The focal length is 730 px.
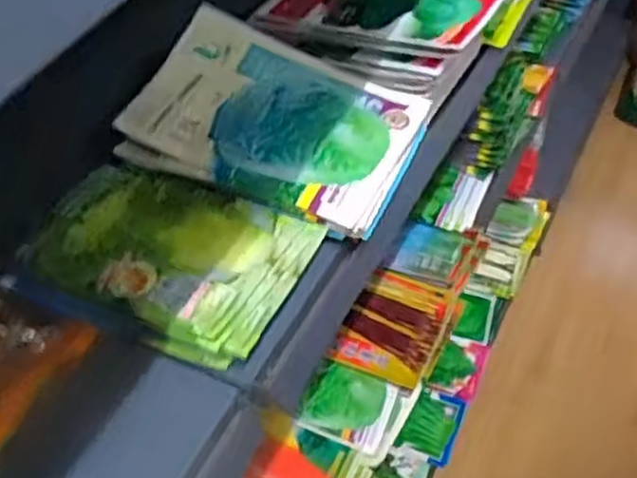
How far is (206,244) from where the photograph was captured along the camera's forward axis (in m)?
0.493

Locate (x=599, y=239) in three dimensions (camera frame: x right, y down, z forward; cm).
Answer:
(74.0, 0.1, 188.3)

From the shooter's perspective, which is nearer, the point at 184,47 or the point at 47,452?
the point at 47,452

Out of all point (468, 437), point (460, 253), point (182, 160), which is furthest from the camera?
point (468, 437)

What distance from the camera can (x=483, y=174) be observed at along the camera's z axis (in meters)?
1.038

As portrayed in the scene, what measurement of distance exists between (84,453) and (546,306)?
1.474 meters

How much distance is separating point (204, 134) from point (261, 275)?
13.2 cm

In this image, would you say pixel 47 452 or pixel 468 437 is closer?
pixel 47 452

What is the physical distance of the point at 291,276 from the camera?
47.5 cm

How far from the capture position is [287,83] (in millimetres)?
574

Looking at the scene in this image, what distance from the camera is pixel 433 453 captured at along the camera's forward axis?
121.2cm

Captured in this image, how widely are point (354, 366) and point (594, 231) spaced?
4.141 ft

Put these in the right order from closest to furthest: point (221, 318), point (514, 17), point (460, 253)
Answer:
1. point (221, 318)
2. point (514, 17)
3. point (460, 253)

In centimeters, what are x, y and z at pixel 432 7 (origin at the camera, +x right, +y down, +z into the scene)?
(8.5, -16.9, 55.5)

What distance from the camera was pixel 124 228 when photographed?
0.504m

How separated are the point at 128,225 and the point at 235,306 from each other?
4.11 inches

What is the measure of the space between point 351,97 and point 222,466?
0.939ft

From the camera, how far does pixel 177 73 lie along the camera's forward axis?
57.0 centimetres

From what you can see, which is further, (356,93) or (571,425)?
(571,425)

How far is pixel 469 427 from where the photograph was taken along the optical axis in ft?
5.035

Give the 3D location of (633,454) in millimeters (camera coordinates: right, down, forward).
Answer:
(670, 456, 1470)

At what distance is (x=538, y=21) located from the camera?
127.3 cm

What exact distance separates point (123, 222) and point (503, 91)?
2.226 feet
